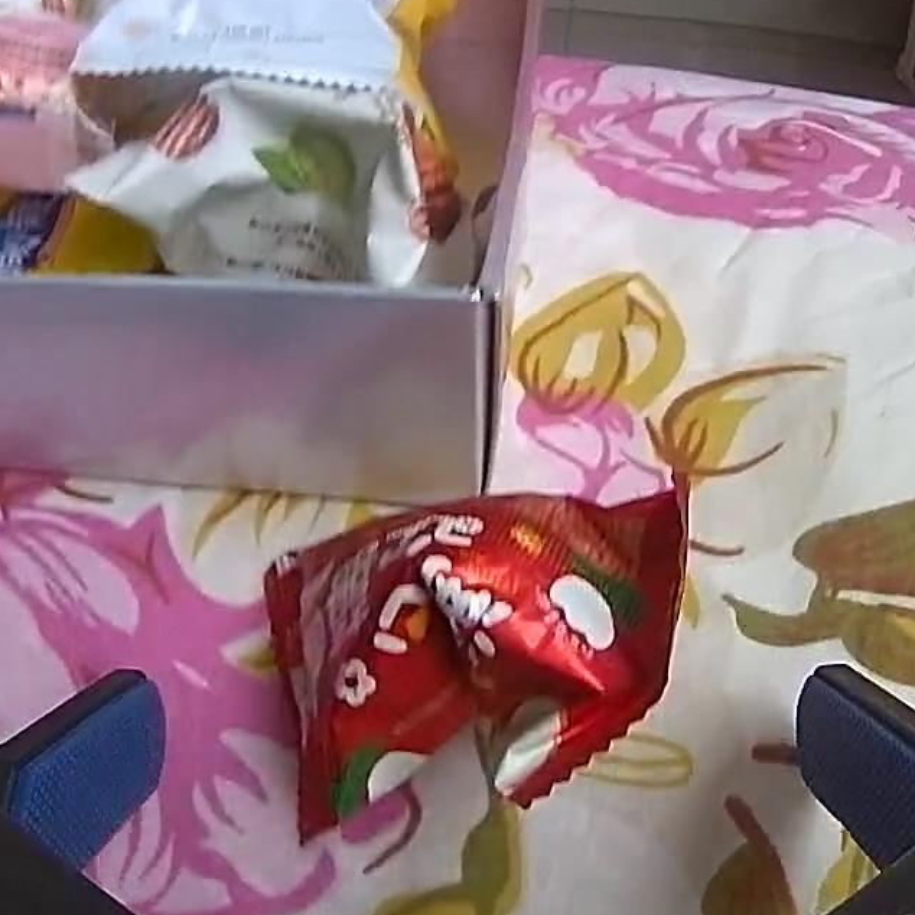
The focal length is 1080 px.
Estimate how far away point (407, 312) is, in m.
0.157
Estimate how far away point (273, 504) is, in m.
0.186
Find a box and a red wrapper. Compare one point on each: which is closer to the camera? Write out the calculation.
Box: at (348, 391), depth ≈ 16.9 cm
Red wrapper: at (517, 619), depth ≈ 12.9 cm
Depths: 12.9 < 16.9
Closer: red wrapper
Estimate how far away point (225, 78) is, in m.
0.183
